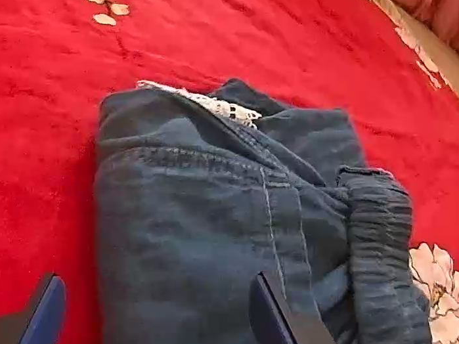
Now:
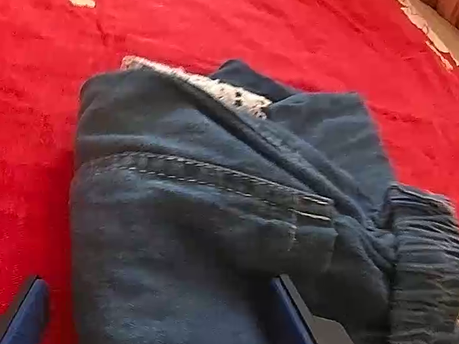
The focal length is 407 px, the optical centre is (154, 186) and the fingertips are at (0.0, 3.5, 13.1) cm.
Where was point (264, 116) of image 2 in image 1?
[255, 127]
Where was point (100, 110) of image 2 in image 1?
[118, 118]
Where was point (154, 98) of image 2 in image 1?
[162, 110]
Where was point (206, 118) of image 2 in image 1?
[204, 128]
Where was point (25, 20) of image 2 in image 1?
[54, 34]
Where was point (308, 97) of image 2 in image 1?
[296, 112]
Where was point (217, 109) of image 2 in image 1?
[213, 121]
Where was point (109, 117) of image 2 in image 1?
[124, 124]
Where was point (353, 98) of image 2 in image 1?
[339, 113]
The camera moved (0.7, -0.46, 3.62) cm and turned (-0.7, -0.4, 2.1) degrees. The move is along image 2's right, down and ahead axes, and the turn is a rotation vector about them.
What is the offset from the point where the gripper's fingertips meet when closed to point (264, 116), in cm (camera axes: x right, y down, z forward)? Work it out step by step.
Match in image 1: (255, 127)
Lens distortion: small
Corrected for the turn = (255, 127) rotated by (0.7, 0.4, -2.1) degrees = (256, 118)
Disparity in x = 256 − 264 = -8 px, too small to triangulate
Estimated depth ≈ 17.3 cm
Right of the camera ≈ 4.9 cm
Down from the camera ≈ -3.1 cm
Offset = (right, down, depth) − fingertips = (4.9, -3.1, 17.3) − (0.0, 3.5, 13.1) = (4.9, -6.6, 4.2) cm
Would the fingertips close on that exact spot? no
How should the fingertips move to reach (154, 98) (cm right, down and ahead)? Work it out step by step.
Match in image 1: (162, 110)
Lens distortion: small
Corrected for the turn = (162, 110) rotated by (0.7, 0.4, -2.1) degrees = (162, 105)
Disparity in x = 162 − 154 = 8 px, too small to triangulate
Estimated depth ≈ 14.1 cm
Right of the camera = (x − centre x) × depth / focal length = (154 − 154) × 14.1 / 407 = 0.0 cm
Down from the camera = (y − centre y) × depth / focal length = (98 − 186) × 14.1 / 407 = -3.0 cm
Offset = (right, down, depth) − fingertips = (0.0, -3.0, 14.1) − (0.0, 3.5, 13.1) = (0.0, -6.5, 1.0) cm
Would the fingertips close on that exact spot? no
